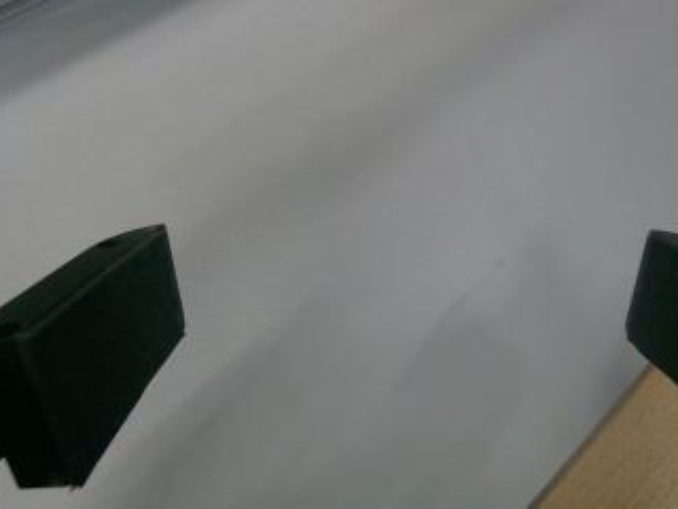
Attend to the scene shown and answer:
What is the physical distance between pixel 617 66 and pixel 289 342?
0.153 meters

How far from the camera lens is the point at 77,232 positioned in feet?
0.468

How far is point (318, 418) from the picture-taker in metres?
0.112

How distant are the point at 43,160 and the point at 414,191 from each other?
4.80 inches

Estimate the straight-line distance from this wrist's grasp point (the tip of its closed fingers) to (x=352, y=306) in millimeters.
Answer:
22

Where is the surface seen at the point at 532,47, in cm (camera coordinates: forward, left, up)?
(16.8, -7.4, 7.8)

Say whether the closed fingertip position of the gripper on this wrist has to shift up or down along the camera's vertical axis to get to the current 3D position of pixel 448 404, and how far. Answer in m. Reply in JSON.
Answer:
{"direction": "down", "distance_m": 0.031}

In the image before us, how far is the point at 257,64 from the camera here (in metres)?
0.173

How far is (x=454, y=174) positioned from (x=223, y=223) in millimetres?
73

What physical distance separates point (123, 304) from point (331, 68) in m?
0.124

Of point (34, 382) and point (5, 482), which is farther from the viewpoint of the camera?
point (5, 482)

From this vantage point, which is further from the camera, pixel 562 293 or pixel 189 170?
pixel 189 170

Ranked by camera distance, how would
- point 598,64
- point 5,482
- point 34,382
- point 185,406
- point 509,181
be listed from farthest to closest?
1. point 598,64
2. point 509,181
3. point 185,406
4. point 5,482
5. point 34,382

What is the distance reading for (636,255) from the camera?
5.00 inches

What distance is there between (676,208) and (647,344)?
3.08 inches

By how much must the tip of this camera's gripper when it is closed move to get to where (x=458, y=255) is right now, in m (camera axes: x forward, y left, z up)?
(0.019, -0.016, 0.006)

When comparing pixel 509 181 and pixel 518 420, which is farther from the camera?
pixel 509 181

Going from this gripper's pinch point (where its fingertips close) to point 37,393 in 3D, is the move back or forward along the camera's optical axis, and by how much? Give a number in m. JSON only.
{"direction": "back", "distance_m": 0.050}

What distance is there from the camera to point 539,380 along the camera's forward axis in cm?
11.3

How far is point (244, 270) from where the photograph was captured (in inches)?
5.23

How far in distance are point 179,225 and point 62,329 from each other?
79 mm

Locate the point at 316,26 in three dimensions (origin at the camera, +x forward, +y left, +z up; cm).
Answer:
(18.1, 0.8, 9.0)

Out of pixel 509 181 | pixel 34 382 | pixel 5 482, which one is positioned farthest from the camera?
pixel 509 181

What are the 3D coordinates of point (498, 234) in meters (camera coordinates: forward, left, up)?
(0.133, -0.048, 0.006)

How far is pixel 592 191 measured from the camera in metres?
0.138

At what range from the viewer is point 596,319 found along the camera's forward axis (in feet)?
0.391

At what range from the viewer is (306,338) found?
0.122m
